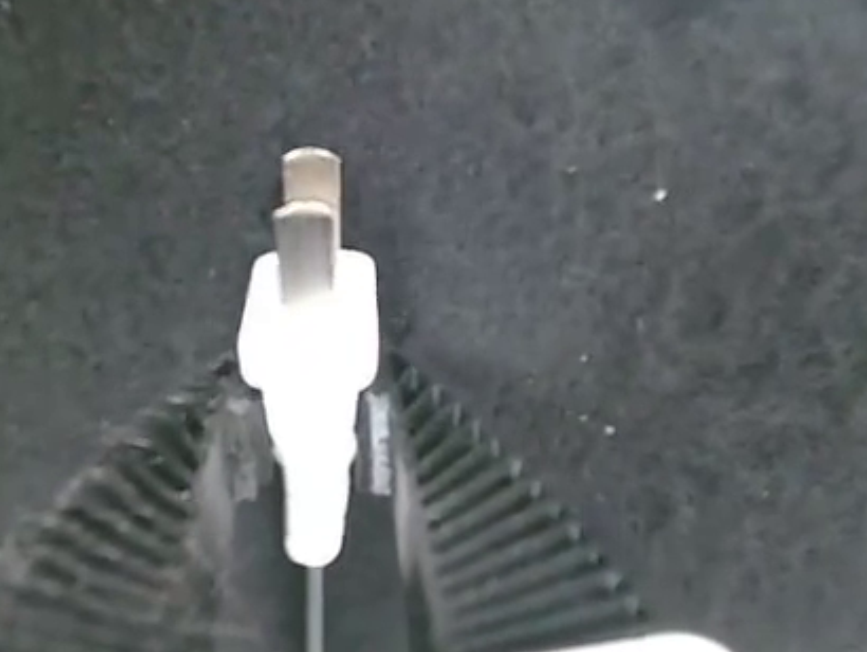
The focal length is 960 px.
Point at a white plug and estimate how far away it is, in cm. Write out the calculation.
Location: (311, 322)
Opposite edges: (240, 357), (377, 357)
Span in the image = 377 - 240 = 137 px
Actual span ≈ 1.6 cm
Depth = focal length × actual span / span in the image = 960 × 1.6 / 137 = 11.2 cm
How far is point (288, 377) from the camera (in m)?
0.110
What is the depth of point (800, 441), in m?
0.133
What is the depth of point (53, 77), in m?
0.109
